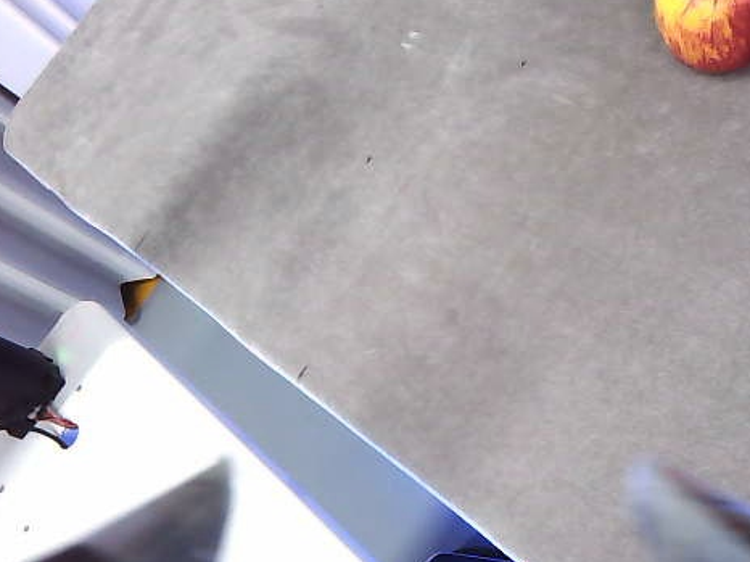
The gripper tips — how far from the apple? No need to be exact. Close to 0.32 metres.
